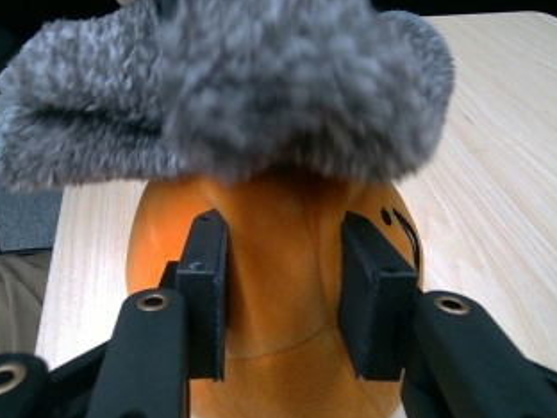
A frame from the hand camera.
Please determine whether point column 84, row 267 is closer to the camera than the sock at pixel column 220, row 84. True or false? false
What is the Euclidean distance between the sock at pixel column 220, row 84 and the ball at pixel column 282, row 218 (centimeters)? ~3.4 centimetres
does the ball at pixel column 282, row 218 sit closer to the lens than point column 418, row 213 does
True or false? true
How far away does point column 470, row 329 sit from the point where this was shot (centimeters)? It's roughly 6.5 centimetres from the lens.
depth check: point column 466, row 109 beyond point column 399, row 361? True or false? true
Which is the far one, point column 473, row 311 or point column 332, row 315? Point column 332, row 315 is more distant.
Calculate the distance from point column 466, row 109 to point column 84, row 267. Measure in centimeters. It comes to 35.4 centimetres.
